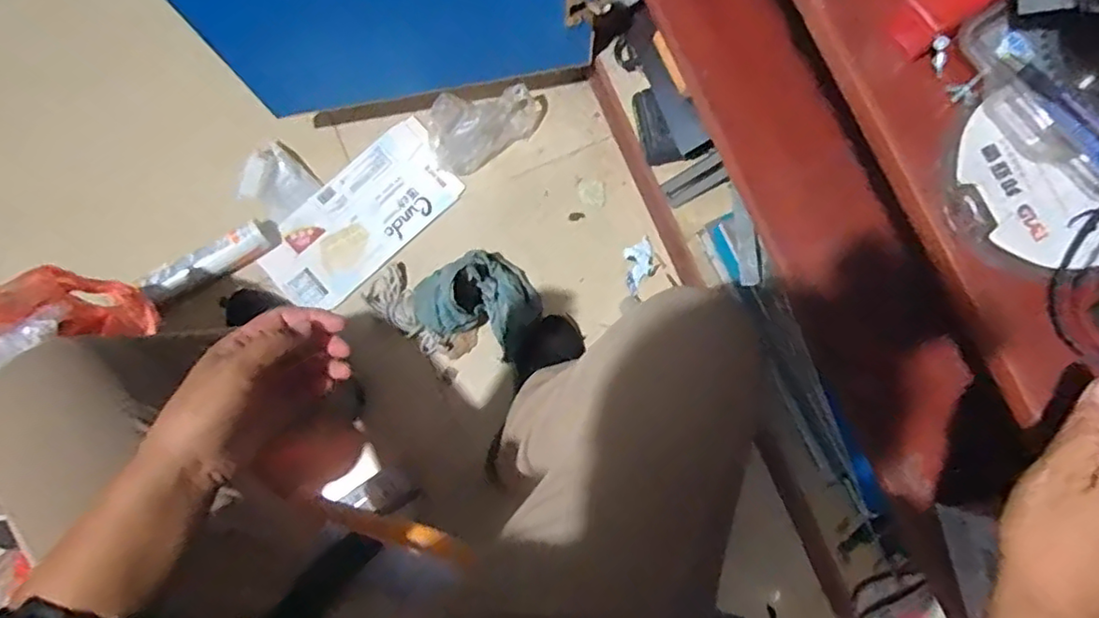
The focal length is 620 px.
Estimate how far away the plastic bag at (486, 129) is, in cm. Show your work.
Endpoints: (427, 115), (543, 115)
Physical size ≈ 18.4 cm
Size in pixels = 543 − 427 = 116 px
Distance = focal length × physical size ÷ size in pixels = 620 × 18.4 ÷ 116 = 98.3 cm
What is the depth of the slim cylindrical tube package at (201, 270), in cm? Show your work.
Endpoints: (146, 296), (276, 227)
Physical size ≈ 22.5 cm
Size in pixels = √((276 − 146)² + (296 − 227)²) = 147 px
Distance = focal length × physical size ÷ size in pixels = 620 × 22.5 ÷ 147 = 94.9 cm
